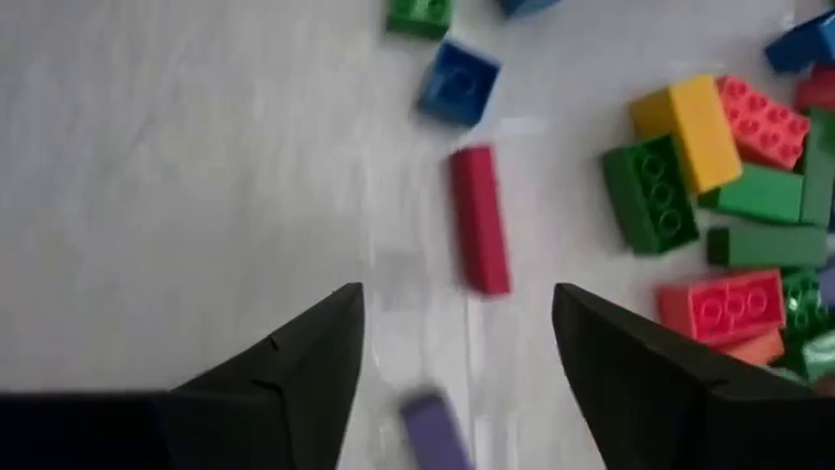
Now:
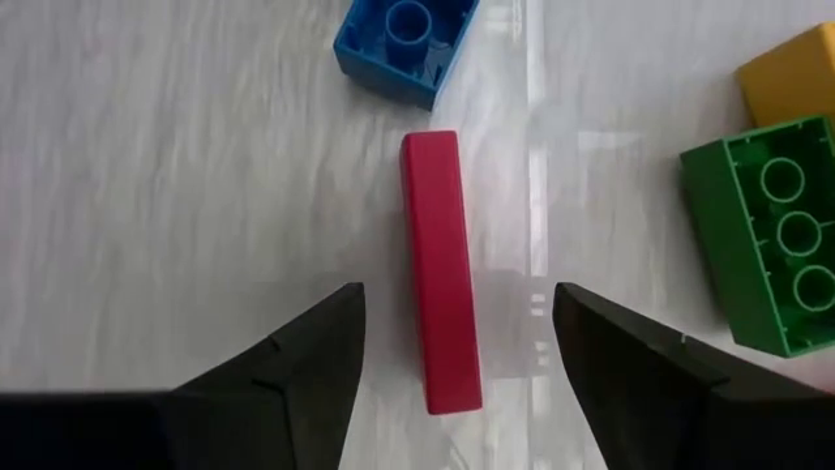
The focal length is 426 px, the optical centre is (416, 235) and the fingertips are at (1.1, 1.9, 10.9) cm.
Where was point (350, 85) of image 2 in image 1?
[419, 110]
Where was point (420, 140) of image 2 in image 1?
[475, 150]
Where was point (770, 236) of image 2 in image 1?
[648, 196]
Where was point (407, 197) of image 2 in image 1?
[458, 187]
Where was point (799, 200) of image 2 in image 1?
[661, 177]
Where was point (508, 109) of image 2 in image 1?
[505, 123]
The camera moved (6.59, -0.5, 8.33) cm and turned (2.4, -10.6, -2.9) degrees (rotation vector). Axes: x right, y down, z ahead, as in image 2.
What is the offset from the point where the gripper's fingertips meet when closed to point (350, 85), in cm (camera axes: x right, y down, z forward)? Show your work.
Match in image 1: (419, 110)
Lens distortion: small
Corrected for the turn = (419, 110) rotated by (-2.4, 10.6, 2.9) degrees = (504, 129)
Shift in x = 504 - 350 = 154 px
Pixels from centre = 504 - 416 = 88 px
Depth = (focal length * move right - pixels from centre * move ahead) / shift = (426 * 6.59 - 88 * 8.33) / 154 = (2807.34 - 733.04) / 154 = 2074.3 / 154 = 13.5 cm
Right of the camera = (x - centre x) * depth / focal length = (350 - 416) * 13.5 / 426 = -2.1 cm
Down from the camera = (y - centre y) * depth / focal length = (85 - 235) * 13.5 / 426 = -4.8 cm
From the fingertips = (right, down, depth) - fingertips = (-2.1, -4.8, 13.5) - (1.1, 1.9, 10.9) = (-3.2, -6.7, 2.6) cm
Between the fingers? no
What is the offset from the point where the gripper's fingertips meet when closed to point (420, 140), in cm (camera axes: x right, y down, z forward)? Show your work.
Match in image 1: (475, 150)
Lens distortion: small
Corrected for the turn = (475, 150) rotated by (-2.4, 10.6, 2.9) degrees = (562, 170)
Shift in x = 562 - 420 = 142 px
Pixels from centre = 562 - 416 = 146 px
Depth = (focal length * move right - pixels from centre * move ahead) / shift = (426 * 6.59 - 146 * 8.33) / 142 = (2807.34 - 1216.18) / 142 = 1591.16 / 142 = 11.2 cm
Right of the camera = (x - centre x) * depth / focal length = (420 - 416) * 11.2 / 426 = 0.1 cm
Down from the camera = (y - centre y) * depth / focal length = (140 - 235) * 11.2 / 426 = -2.5 cm
From the fingertips = (right, down, depth) - fingertips = (0.1, -2.5, 11.2) - (1.1, 1.9, 10.9) = (-1.0, -4.4, 0.3) cm
Between the fingers? no
